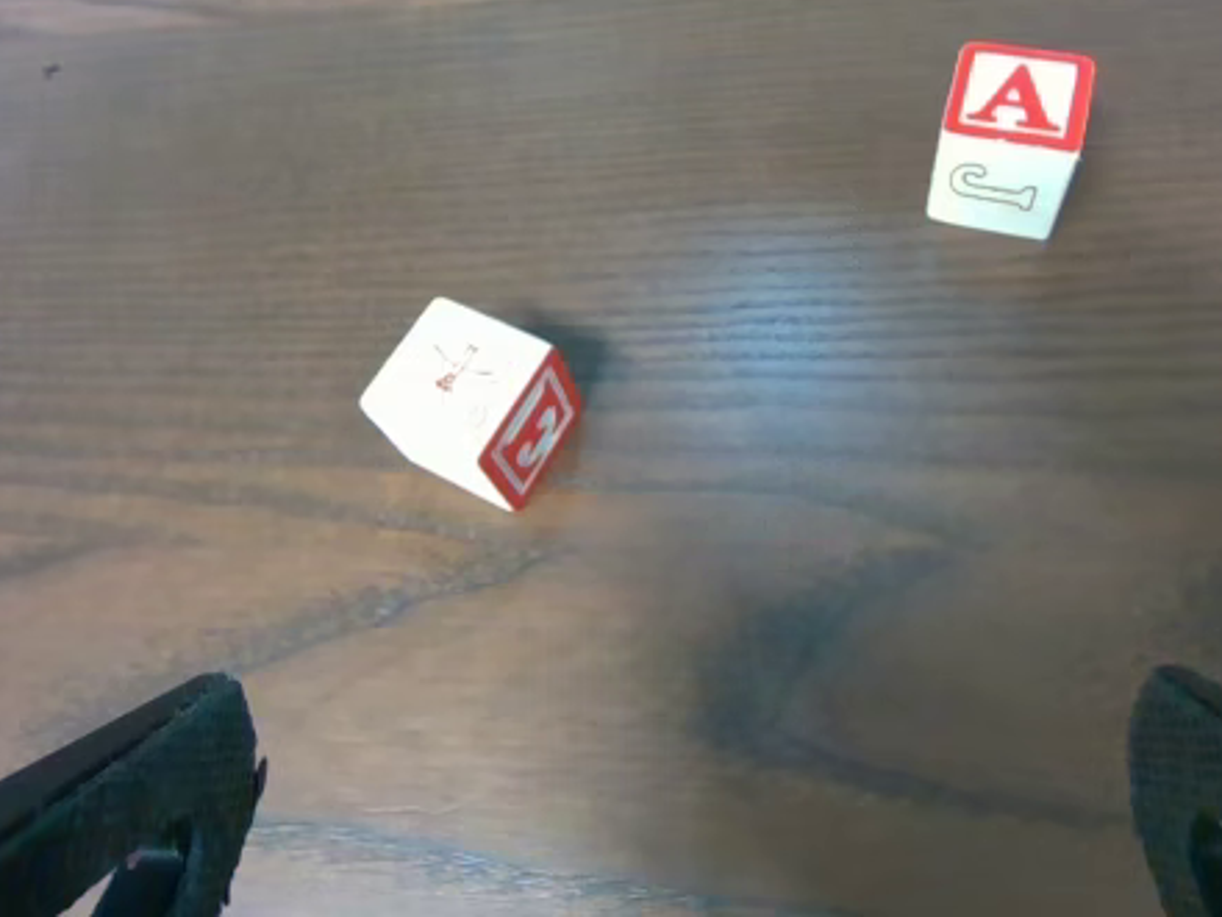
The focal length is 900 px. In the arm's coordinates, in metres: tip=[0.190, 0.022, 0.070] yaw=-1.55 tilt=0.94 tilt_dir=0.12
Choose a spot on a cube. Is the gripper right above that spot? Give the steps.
Cube: pixel (473, 398)
Spot straight below the gripper: (736, 814)
Gap right in the picture ≈ -0.048 m
Gap up in the picture ≈ 0.074 m
Picture right, in the arm's axes = (cos(yaw), sin(yaw)) = (cos(-1.55), sin(-1.55)) = (0.021, -1.000)
Picture up, in the arm's axes = (-sin(yaw), cos(yaw)) = (1.000, 0.021)
Move = gap right × picture right + gap up × picture up = -0.048 × (0.021, -1.000) + 0.074 × (1.000, 0.021) = (0.073, 0.050) m
Target = tip + move = (0.190, 0.022) + (0.073, 0.050) = (0.263, 0.072) m
Distance to move = √(0.073² + 0.050²) = 0.088 m
Lined up (within 0.02 m)? 0.088 ≥ 0.02, so no
